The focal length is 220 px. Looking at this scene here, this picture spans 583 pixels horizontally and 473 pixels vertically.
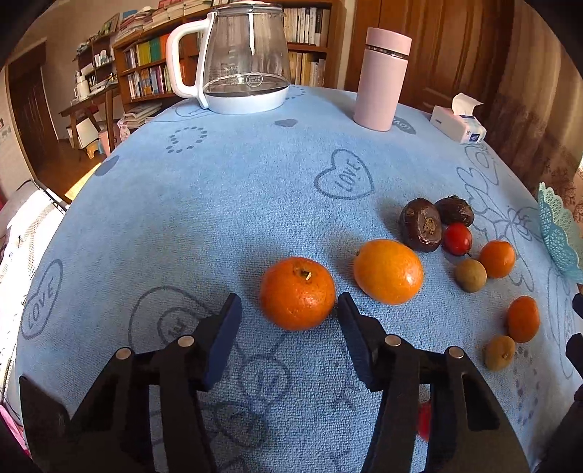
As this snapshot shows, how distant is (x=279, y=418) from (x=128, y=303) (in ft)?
0.363

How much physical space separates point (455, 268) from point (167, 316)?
0.211 metres

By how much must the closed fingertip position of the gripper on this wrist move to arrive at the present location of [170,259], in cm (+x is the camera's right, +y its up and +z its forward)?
(-7.9, 2.1, 0.4)

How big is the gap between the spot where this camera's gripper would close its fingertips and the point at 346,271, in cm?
4.1

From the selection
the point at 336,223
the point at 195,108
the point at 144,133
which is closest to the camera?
the point at 336,223

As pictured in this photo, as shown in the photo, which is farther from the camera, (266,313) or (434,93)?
(434,93)

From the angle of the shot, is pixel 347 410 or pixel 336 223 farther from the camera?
pixel 336 223

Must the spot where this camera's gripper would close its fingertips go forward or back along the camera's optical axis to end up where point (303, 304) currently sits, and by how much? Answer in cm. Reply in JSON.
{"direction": "back", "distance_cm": 3.3}

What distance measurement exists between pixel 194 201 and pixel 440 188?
25.6 cm

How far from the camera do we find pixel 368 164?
0.221 m

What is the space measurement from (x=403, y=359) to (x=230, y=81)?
35.3cm

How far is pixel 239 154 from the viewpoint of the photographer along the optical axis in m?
0.212

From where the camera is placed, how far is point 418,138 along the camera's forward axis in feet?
0.950

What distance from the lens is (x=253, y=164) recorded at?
203mm

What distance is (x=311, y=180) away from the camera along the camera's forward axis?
0.196m

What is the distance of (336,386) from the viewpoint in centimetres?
9.6

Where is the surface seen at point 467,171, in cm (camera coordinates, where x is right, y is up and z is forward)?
(27.0, 10.4, 24.8)

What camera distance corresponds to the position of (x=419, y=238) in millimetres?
144

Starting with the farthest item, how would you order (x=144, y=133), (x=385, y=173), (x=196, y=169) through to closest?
(x=144, y=133) > (x=385, y=173) > (x=196, y=169)

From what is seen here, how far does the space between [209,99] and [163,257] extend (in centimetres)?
27.9

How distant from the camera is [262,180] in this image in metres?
0.190

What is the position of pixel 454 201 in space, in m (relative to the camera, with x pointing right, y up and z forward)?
(0.143, 0.033, 0.154)

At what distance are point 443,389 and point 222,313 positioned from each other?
9.4 cm

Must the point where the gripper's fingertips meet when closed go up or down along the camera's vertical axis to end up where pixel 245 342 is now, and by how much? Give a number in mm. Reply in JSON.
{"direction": "down", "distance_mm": 20}

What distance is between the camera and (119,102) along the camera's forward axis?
3.949ft

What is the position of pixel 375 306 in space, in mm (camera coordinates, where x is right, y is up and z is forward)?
(53, -41, 127)

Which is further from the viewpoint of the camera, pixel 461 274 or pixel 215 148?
pixel 215 148
